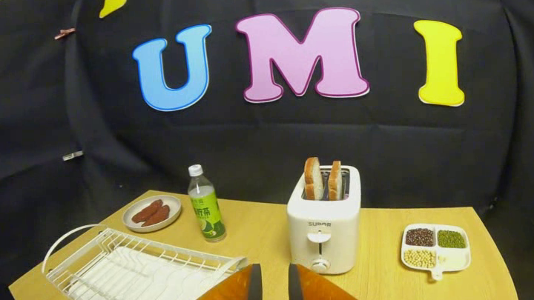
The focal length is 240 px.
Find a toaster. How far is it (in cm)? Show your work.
Location: (322, 219)
Opposite edges: (288, 219), (358, 219)
Apparent size = 358 - 288 = 70 px
Actual size ~ 10.8 cm
Distance from the camera = focal length * actual size / apparent size = 240 * 10.8 / 70 = 37.0 cm
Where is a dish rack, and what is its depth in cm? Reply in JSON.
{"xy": [131, 278], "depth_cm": 39.6}
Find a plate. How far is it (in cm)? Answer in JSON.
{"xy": [170, 201], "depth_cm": 72.9}
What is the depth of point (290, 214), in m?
0.377
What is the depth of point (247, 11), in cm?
55.7
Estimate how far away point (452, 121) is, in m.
0.563
